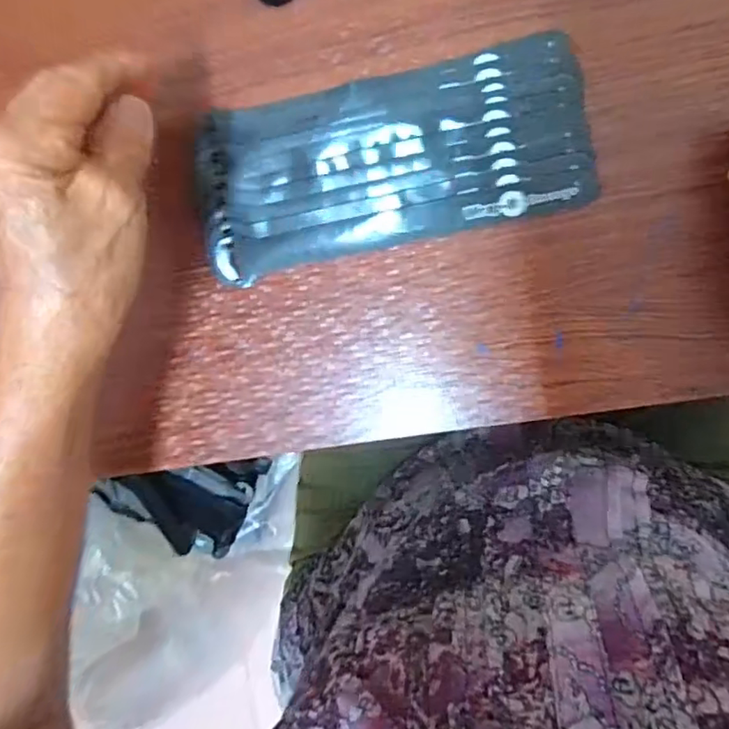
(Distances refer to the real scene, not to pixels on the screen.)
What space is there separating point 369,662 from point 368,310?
0.16 metres

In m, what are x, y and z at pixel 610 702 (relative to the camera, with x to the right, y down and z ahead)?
(0.091, 0.121, 0.217)

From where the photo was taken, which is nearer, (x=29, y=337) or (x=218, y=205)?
(x=29, y=337)

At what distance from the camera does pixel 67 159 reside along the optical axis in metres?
0.21

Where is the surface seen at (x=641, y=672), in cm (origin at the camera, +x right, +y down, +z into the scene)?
(10.6, 11.5, 22.2)

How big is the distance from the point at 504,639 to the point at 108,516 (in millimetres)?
558

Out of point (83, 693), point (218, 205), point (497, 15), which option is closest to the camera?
point (497, 15)

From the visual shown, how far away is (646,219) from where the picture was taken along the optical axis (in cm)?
25.3

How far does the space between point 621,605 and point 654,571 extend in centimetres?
2.8

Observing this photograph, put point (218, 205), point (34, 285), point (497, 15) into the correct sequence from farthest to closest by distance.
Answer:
point (218, 205), point (497, 15), point (34, 285)

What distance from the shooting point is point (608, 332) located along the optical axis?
272 mm

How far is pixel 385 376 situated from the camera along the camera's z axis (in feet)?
1.01

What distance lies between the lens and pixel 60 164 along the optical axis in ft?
0.67

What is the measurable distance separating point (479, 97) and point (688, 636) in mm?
251

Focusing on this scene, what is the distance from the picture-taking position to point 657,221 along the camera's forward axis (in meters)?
0.25

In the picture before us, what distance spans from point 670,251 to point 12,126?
278 millimetres

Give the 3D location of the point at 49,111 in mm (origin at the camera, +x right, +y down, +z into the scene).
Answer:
(-113, -93, 203)

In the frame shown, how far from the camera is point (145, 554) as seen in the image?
2.430ft

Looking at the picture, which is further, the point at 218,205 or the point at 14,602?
the point at 218,205

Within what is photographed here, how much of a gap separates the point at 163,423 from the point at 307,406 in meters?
0.08

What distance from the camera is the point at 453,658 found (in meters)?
0.24

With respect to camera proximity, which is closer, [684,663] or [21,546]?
[684,663]

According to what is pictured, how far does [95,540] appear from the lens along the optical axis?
2.186ft
